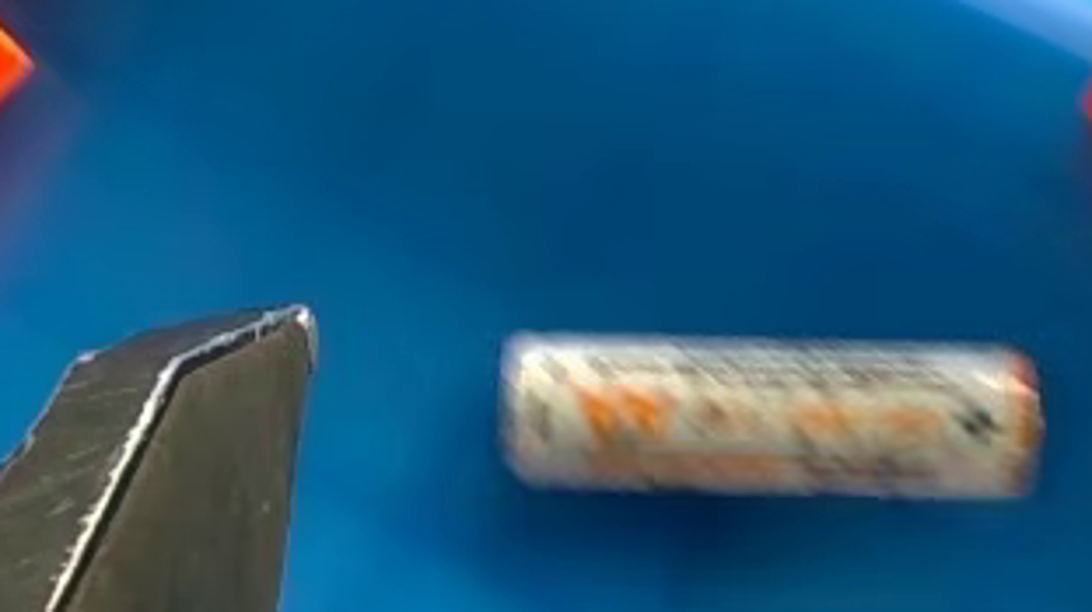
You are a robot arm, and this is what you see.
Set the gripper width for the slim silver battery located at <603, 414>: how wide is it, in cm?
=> 1.4 cm, roughly.
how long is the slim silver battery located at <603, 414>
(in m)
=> 0.049 m, roughly.
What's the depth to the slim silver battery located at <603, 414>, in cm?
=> I'd say 12.6 cm.
